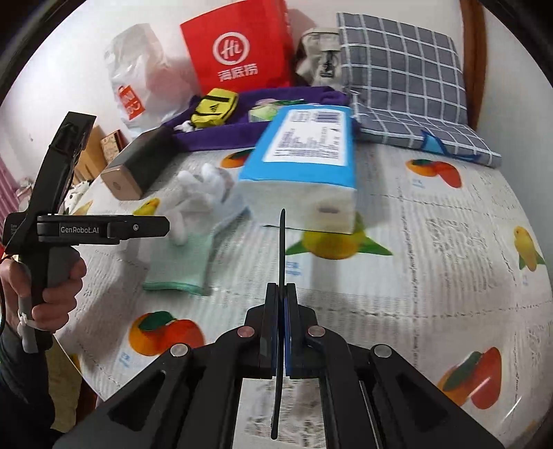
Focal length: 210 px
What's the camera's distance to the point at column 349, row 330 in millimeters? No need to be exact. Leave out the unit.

127

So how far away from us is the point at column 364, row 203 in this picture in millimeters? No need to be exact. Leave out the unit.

195

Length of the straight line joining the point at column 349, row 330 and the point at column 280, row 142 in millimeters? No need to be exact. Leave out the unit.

160

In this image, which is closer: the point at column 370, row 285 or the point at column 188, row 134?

point at column 370, row 285

